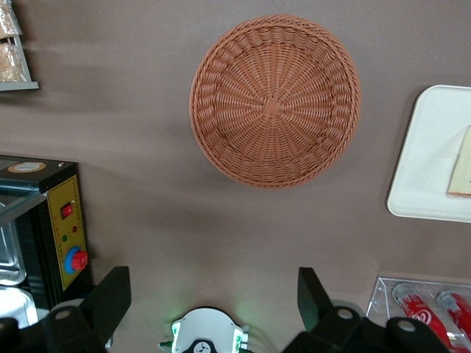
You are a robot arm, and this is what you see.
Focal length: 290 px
how do i move the hand so it points straight at the round reddish-brown woven wicker basket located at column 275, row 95, left/right and up/down
8.4 centimetres right, then 14.5 centimetres up.
How far must the jaws travel forward to reach the level of the round reddish-brown woven wicker basket?
39.0 centimetres.
